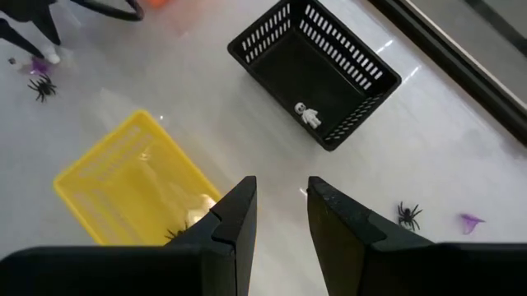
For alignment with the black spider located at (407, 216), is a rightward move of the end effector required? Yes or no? Yes.
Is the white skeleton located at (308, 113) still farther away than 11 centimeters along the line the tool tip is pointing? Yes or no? Yes.
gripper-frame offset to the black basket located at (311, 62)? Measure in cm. right: 5.1; up: 3.7; forward: 25.2
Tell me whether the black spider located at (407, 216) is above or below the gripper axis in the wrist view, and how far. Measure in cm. down: 12.7
